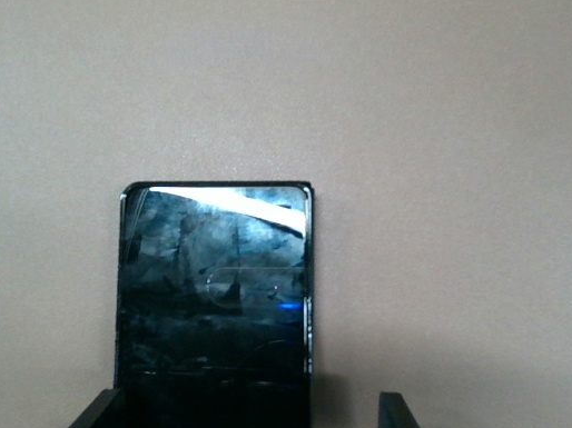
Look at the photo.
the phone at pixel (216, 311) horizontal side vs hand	left
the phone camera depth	0.159 meters
